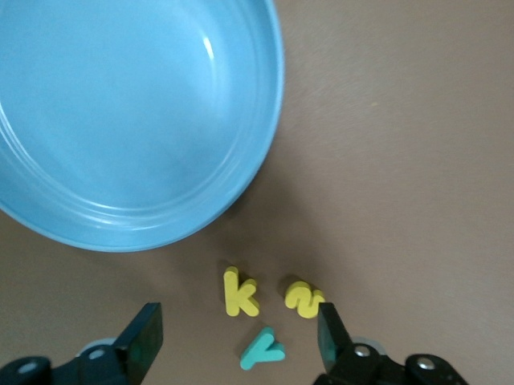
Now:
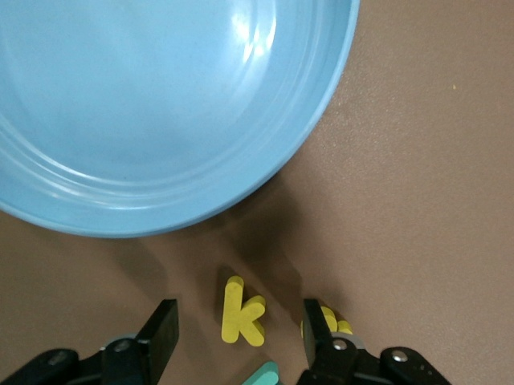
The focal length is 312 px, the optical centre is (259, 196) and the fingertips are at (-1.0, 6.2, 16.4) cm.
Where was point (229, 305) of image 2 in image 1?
[228, 288]
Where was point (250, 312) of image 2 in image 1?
[244, 291]
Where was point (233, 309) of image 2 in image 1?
[232, 290]
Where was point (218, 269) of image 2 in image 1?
[218, 261]
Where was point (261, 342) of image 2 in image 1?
[257, 313]
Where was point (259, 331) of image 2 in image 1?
[254, 305]
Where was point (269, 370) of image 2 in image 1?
[266, 333]
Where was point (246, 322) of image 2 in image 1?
[243, 299]
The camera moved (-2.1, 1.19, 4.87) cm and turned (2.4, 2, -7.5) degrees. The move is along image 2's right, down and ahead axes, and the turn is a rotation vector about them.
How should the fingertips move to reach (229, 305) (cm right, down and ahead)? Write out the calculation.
Match in image 1: (228, 288)
Lens distortion: small
With the camera's turn undone = (228, 288) rotated by (-2.4, -2, 7.5) degrees = (204, 297)
Disparity in x = 204 - 229 = -25 px
Pixels from centre = 204 - 259 = -55 px
Depth = (focal length * move right - pixels from centre * move ahead) / disparity = (312 * (-2.1) - (-55) * 4.87) / (-25) = (-655.2 - (-267.85)) / (-25) = -387.35 / (-25) = 15.5 cm
Right of the camera = (x - centre x) * depth / focal length = (229 - 259) * 15.5 / 312 = -1.5 cm
Down from the camera = (y - centre y) * depth / focal length = (305 - 196) * 15.5 / 312 = 5.4 cm
From the fingertips = (right, down, depth) - fingertips = (-1.5, 5.4, 15.5) - (-1.0, 6.2, 16.4) = (-0.5, -0.8, -0.9) cm
Between the fingers? yes
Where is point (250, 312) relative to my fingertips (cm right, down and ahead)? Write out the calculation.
Match in image 1: (244, 291)
Lens distortion: small
With the camera's turn undone = (244, 291) rotated by (-2.4, -2, 7.5) degrees = (219, 302)
Disparity in x = 219 - 250 = -31 px
Pixels from centre = 219 - 259 = -40 px
Depth = (focal length * move right - pixels from centre * move ahead) / disparity = (312 * (-2.1) - (-40) * 4.87) / (-31) = (-655.2 - (-194.8)) / (-31) = -460.4 / (-31) = 14.9 cm
Right of the camera = (x - centre x) * depth / focal length = (250 - 259) * 14.9 / 312 = -0.4 cm
Down from the camera = (y - centre y) * depth / focal length = (312 - 196) * 14.9 / 312 = 5.5 cm
From the fingertips = (right, down, depth) - fingertips = (-0.4, 5.5, 14.9) - (-1.0, 6.2, 16.4) = (0.6, -0.7, -1.5) cm
Between the fingers? yes
